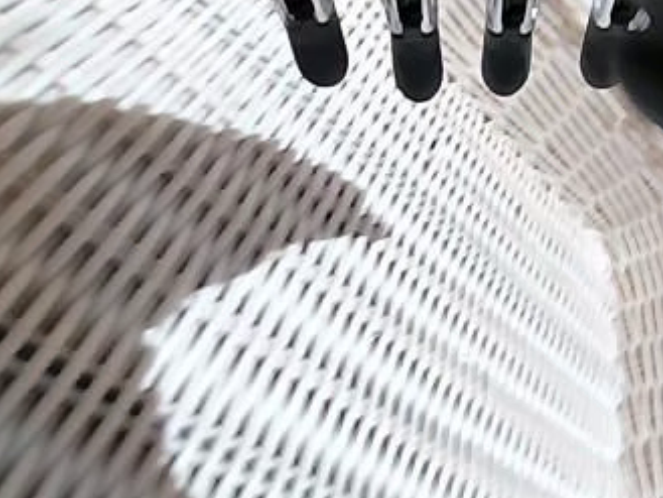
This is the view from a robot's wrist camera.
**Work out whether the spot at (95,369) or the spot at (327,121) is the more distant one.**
the spot at (327,121)

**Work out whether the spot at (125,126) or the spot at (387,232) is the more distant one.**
the spot at (387,232)

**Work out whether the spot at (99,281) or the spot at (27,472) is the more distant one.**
the spot at (99,281)

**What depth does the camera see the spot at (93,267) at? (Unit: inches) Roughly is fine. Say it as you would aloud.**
six inches

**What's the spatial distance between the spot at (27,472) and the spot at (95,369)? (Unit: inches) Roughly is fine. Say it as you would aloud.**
one inch

